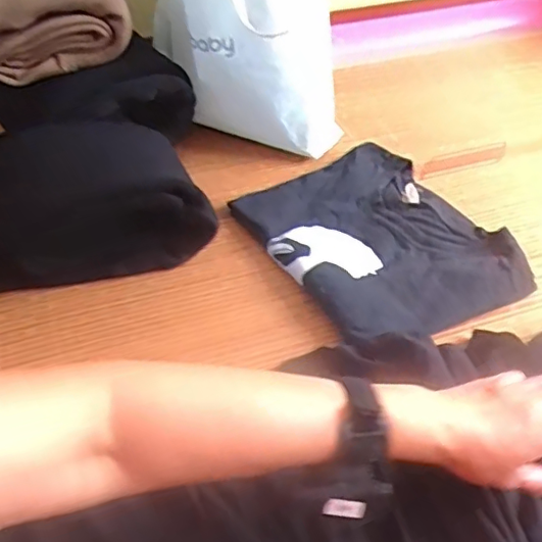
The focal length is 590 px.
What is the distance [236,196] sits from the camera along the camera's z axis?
820 millimetres

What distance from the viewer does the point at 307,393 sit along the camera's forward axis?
1.212 ft

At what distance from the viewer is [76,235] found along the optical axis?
614mm

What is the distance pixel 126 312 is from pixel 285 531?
12.21 inches

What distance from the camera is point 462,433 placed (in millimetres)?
391

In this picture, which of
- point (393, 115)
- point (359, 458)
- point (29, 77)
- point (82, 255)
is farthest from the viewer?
point (393, 115)

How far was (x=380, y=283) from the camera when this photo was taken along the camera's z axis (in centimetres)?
65.3

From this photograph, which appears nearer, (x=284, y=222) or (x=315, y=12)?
(x=284, y=222)

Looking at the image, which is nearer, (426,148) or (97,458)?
(97,458)

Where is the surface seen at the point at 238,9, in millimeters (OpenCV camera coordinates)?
(-38, -306, 703)

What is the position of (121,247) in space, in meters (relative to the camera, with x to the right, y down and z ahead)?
(-0.162, -0.025, 0.638)

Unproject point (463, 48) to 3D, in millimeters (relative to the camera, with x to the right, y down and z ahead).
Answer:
(371, -426, 1146)

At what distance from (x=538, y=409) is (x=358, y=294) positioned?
257 millimetres

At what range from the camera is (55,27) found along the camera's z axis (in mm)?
677

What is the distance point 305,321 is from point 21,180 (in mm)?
358

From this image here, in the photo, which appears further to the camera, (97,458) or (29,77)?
(29,77)

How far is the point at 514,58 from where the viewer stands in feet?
3.69

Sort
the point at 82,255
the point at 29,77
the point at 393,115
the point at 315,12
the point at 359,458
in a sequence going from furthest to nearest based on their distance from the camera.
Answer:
the point at 393,115 → the point at 315,12 → the point at 29,77 → the point at 82,255 → the point at 359,458

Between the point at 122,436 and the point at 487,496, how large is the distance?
0.29 metres

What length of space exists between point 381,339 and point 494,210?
1.024 feet

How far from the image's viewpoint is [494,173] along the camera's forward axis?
85.9cm

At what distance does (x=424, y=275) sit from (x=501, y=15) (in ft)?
2.68

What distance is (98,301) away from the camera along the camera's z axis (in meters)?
0.65
